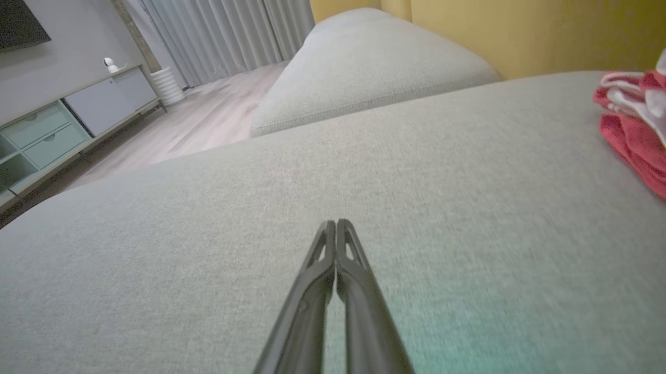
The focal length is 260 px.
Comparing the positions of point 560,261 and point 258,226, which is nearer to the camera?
point 560,261

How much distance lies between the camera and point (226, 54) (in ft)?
10.689

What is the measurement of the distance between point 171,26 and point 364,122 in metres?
4.006

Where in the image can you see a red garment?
(632, 130)

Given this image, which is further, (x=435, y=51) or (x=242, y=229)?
(x=435, y=51)

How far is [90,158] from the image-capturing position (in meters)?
2.095

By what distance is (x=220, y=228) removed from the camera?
21.4 cm

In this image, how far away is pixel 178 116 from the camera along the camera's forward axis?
2391 mm

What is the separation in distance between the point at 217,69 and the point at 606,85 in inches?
158.77

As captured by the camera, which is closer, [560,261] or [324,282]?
[324,282]

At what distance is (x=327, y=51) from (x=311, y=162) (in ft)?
2.350

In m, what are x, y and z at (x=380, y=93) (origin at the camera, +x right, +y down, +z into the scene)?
(0.093, -0.228, 0.508)

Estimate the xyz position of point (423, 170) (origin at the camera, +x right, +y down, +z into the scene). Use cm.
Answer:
(7.4, -3.1, 21.0)

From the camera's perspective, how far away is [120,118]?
2.132m

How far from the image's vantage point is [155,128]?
2.268 meters

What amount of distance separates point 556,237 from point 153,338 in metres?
0.249

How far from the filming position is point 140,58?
2.691 meters

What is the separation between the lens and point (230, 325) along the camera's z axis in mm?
150
